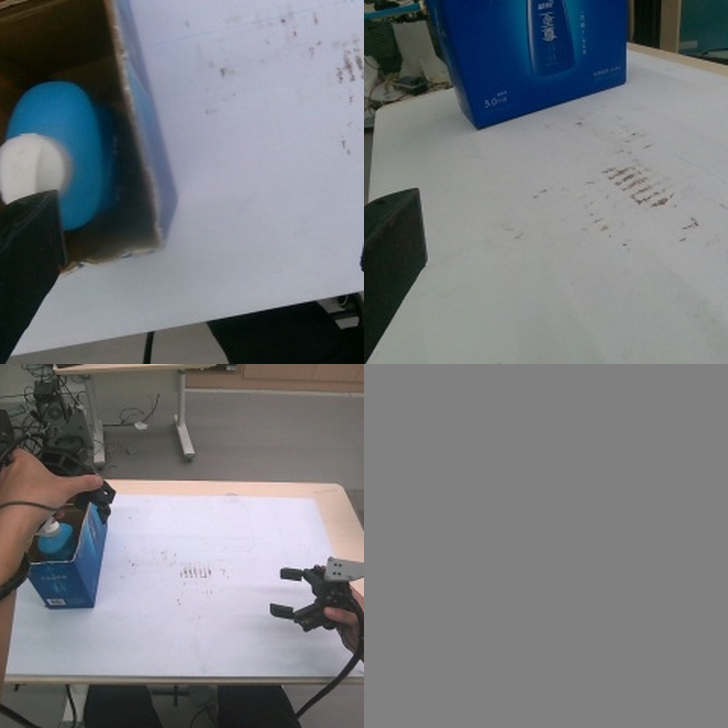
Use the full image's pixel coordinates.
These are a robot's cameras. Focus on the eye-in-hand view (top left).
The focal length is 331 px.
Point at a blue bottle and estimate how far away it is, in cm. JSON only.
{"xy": [63, 157], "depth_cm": 15.4}
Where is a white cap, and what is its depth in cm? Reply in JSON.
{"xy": [30, 169], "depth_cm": 14.0}
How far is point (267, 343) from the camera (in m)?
0.46
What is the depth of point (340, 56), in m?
0.33
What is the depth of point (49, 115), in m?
0.17
